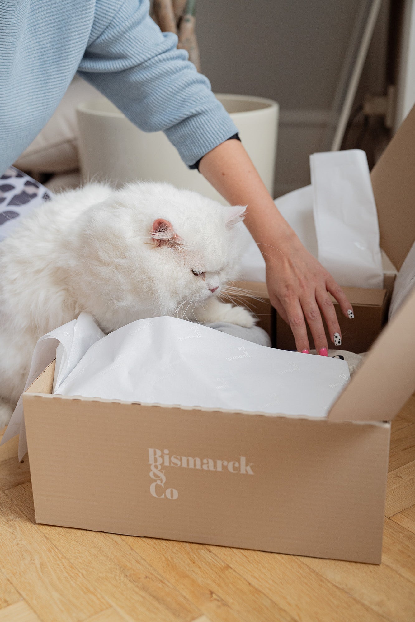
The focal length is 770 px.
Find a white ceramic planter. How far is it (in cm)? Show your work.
Pixel: (159, 154)
Endpoints: (80, 148), (275, 139)
Size in pixels = √((275 - 80)² + (148 - 139)²) = 195 px
Actual size ≈ 31.4 cm
Distance = focal length · actual size / size in pixels = 770 · 31.4 / 195 = 124.0 cm
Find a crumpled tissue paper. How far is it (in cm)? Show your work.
Pixel: (331, 221)
Endpoints: (264, 281), (360, 150)
Size in pixels = √((360 - 264)² + (281 - 150)²) = 162 px
Actual size ≈ 20.4 cm
Distance = focal length · actual size / size in pixels = 770 · 20.4 / 162 = 97.0 cm
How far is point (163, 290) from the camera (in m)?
0.769
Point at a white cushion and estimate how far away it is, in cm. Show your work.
Pixel: (58, 134)
Endpoints: (38, 171), (87, 82)
Size in pixels = √((87 - 38)² + (171 - 82)²) = 102 px
Actual size ≈ 19.2 cm
Distance = focal length · actual size / size in pixels = 770 · 19.2 / 102 = 144.9 cm
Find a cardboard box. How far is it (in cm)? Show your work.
Pixel: (349, 328)
Endpoints: (275, 344), (387, 308)
Size in pixels = √((387 - 275)² + (344 - 308)²) = 118 px
Actual size ≈ 13.4 cm
Distance = focal length · actual size / size in pixels = 770 · 13.4 / 118 = 87.4 cm
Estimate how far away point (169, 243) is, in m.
0.764
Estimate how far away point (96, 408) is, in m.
0.663
